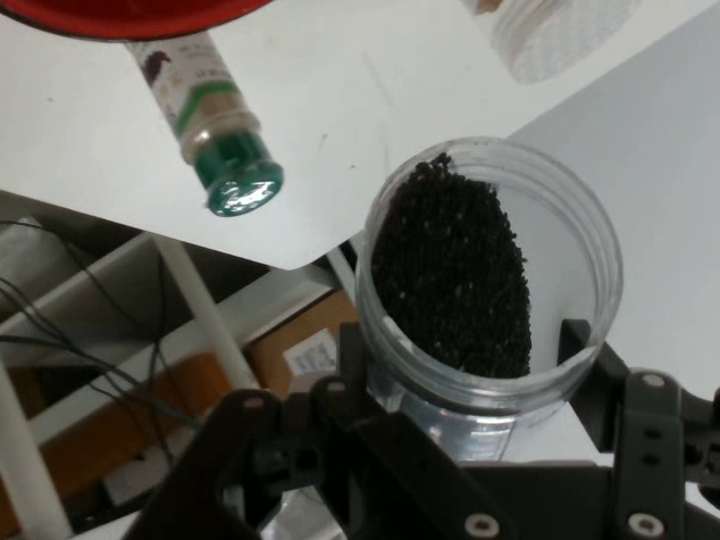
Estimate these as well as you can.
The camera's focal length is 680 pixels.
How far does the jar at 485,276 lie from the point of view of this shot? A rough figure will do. Approximately 19 cm.
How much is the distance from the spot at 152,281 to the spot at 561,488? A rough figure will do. Approximately 136 cm.
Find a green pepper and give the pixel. No green pepper in this image.
